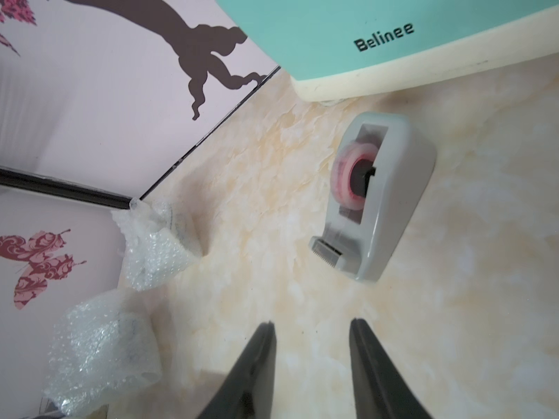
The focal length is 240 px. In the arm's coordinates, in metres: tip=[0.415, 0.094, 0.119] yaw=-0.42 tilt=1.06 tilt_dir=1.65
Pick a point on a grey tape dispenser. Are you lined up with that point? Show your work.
Grey tape dispenser: at (356, 243)
Spot straight below the gripper: (408, 327)
Gap right in the picture ≈ -0.018 m
Gap up in the picture ≈ 0.053 m
Picture right, in the arm's axes = (cos(yaw), sin(yaw)) = (cos(-0.42), sin(-0.42)) = (0.913, -0.408)
Picture up, in the arm's axes = (-sin(yaw), cos(yaw)) = (0.408, 0.913)
Move = gap right × picture right + gap up × picture up = -0.018 × (0.913, -0.408) + 0.053 × (0.408, 0.913) = (0.005, 0.056) m
Target = tip + move = (0.415, 0.094) + (0.005, 0.056) = (0.420, 0.150) m
Length of the move = √(0.005² + 0.056²) = 0.056 m
Lined up (within 0.02 m)? 0.056 ≥ 0.02, so no
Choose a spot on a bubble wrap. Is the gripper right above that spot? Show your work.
Bubble wrap: at (158, 230)
Spot straight below the gripper: (408, 327)
Gap right in the picture ≈ -0.298 m
Gap up in the picture ≈ 0.103 m
Picture right, in the arm's axes = (cos(yaw), sin(yaw)) = (cos(-0.42), sin(-0.42)) = (0.913, -0.408)
Picture up, in the arm's axes = (-sin(yaw), cos(yaw)) = (0.408, 0.913)
Move = gap right × picture right + gap up × picture up = -0.298 × (0.913, -0.408) + 0.103 × (0.408, 0.913) = (-0.230, 0.216) m
Target = tip + move = (0.415, 0.094) + (-0.230, 0.216) = (0.185, 0.310) m
Length of the move = √((-0.230)² + 0.216²) = 0.316 m
Lined up (within 0.02 m)? 0.316 ≥ 0.02, so no
